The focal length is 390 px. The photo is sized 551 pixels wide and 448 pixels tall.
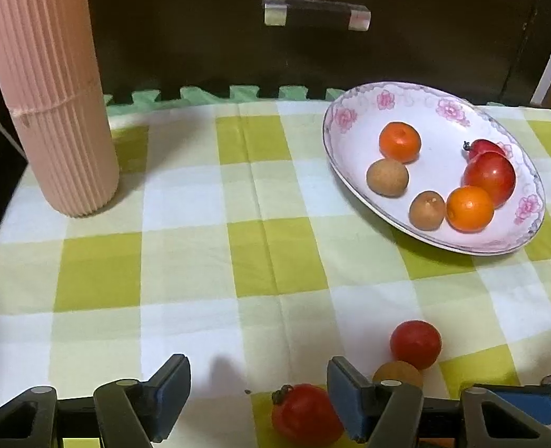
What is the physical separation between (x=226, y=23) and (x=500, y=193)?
0.851ft

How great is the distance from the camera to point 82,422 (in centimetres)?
8.4

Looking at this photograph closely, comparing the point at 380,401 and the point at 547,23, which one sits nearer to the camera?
the point at 380,401

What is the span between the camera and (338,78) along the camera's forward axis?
0.363 metres

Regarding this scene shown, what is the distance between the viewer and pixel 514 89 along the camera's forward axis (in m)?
0.373

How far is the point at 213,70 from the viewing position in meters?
0.344

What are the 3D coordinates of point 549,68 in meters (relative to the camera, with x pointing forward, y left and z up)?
(0.763, -0.686, 0.418)

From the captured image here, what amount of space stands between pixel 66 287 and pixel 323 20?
0.925ft

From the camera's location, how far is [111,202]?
10.30 inches

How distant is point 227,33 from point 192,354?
0.266 m

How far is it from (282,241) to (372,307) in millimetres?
70

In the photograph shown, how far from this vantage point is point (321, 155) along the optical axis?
1.005ft

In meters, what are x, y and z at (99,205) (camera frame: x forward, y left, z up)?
(0.250, 0.119, 0.015)

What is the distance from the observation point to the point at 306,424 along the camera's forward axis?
158mm

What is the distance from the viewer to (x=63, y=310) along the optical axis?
8.04 inches

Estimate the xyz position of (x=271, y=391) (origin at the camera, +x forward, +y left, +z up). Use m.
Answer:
(0.189, 0.002, -0.086)

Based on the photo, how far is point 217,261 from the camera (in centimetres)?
23.7

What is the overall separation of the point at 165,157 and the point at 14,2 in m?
0.175

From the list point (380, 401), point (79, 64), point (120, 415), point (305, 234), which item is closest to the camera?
point (120, 415)

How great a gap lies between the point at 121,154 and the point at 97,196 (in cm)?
6.2

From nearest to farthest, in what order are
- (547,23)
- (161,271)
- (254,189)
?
(161,271) < (254,189) < (547,23)

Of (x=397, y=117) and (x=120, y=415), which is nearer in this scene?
(x=120, y=415)

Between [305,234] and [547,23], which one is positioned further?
[547,23]
